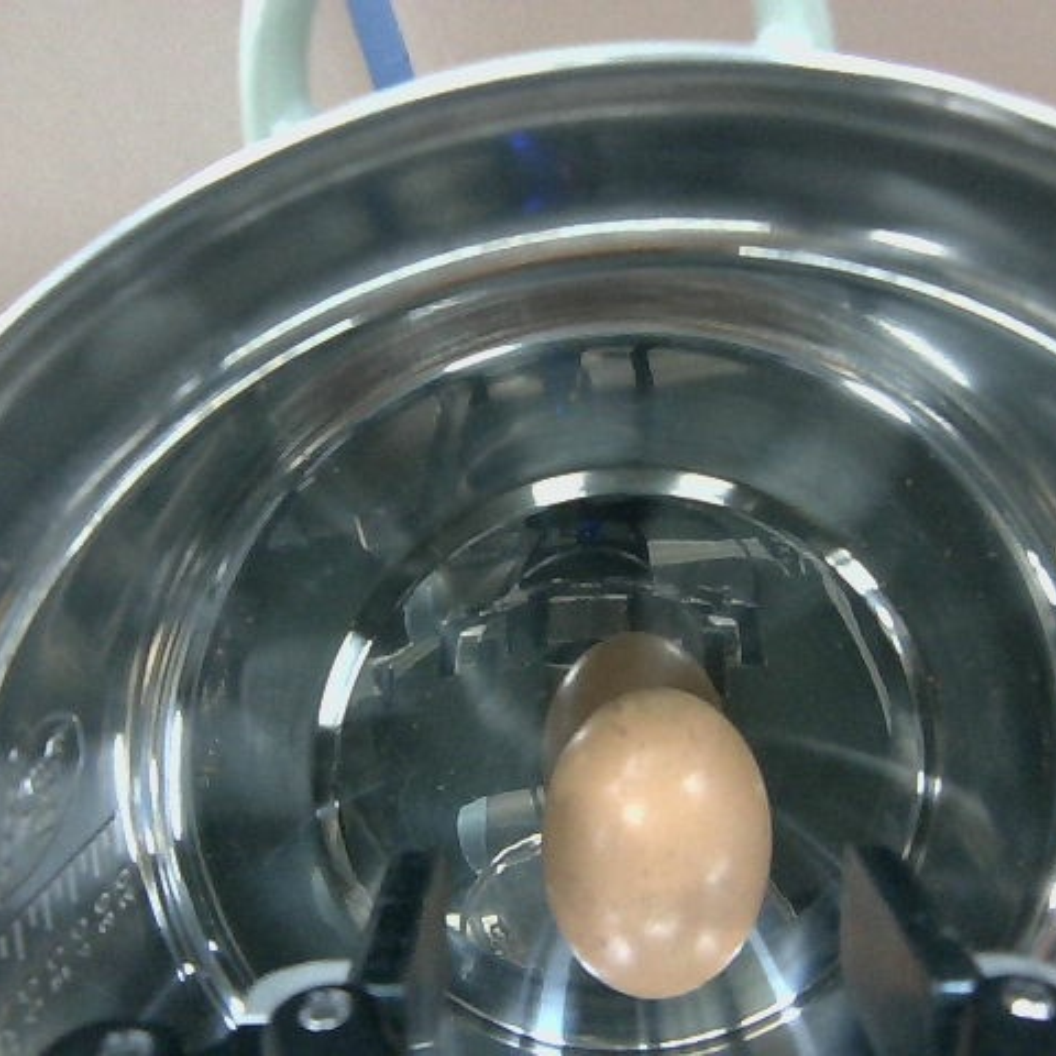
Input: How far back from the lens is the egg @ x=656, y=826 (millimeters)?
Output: 176
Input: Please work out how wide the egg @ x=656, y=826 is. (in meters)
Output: 0.042
